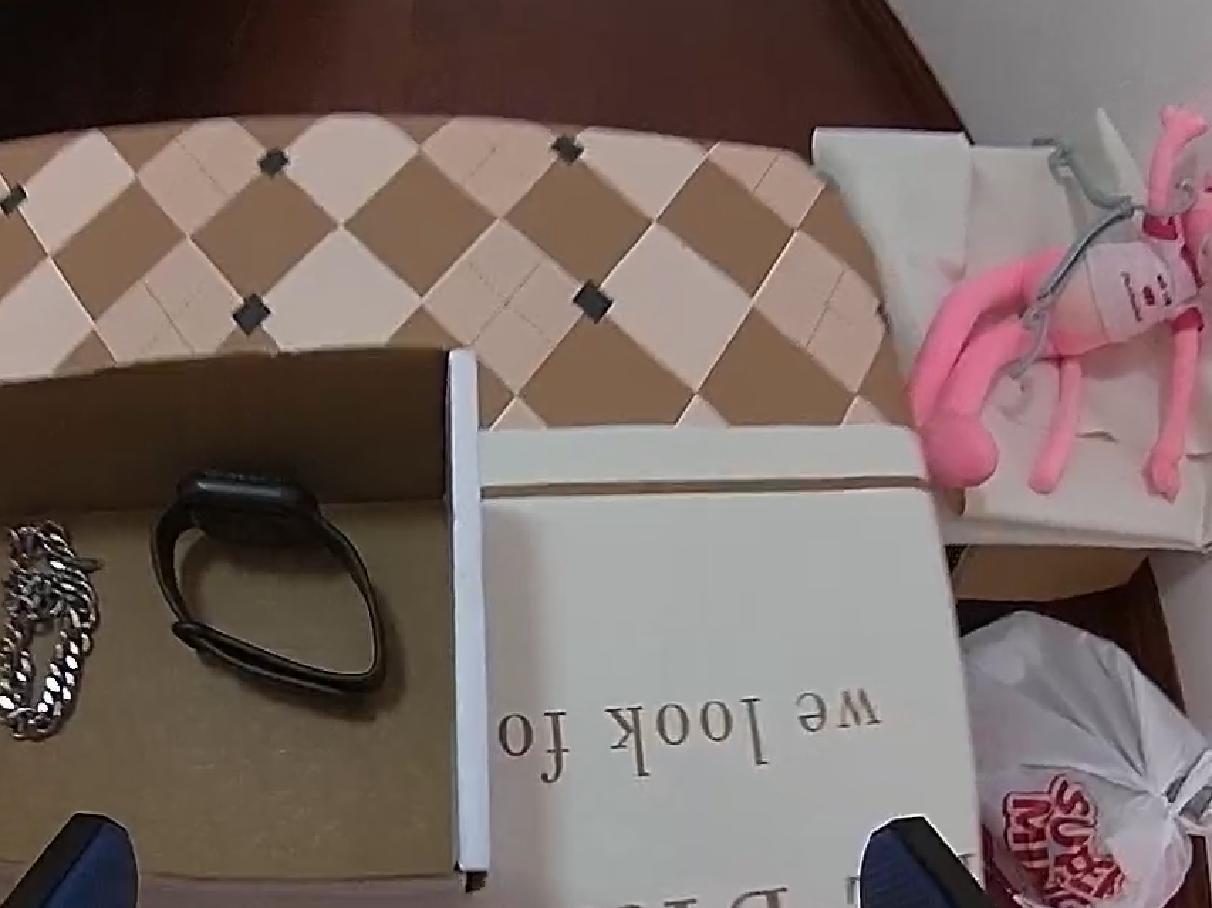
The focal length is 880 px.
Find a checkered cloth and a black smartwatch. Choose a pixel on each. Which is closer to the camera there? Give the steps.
Checkered cloth: at (617, 277), depth ≈ 30.4 cm
Black smartwatch: at (237, 509), depth ≈ 22.9 cm
Comparison: 22.9 < 30.4
Answer: black smartwatch
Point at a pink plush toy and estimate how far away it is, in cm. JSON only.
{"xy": [1201, 259], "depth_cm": 48.7}
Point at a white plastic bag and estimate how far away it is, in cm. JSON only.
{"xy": [1099, 790], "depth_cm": 50.6}
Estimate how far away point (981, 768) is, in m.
0.57
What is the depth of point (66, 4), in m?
1.13
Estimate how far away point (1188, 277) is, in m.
0.51
